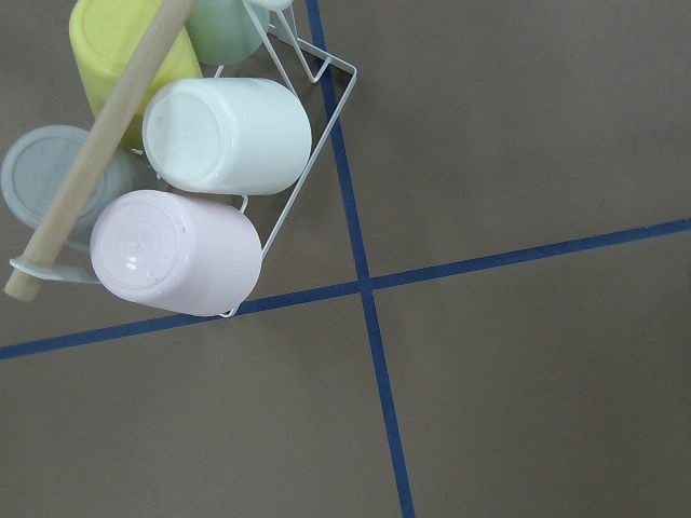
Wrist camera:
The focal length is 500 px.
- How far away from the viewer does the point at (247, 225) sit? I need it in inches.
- about 12 inches
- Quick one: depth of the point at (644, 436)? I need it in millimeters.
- about 399 millimeters
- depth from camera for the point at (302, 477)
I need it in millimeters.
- about 402 millimeters
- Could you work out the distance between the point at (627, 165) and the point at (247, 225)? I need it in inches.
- about 12 inches
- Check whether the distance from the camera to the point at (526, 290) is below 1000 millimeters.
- yes
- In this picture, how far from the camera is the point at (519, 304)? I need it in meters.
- about 0.41 meters
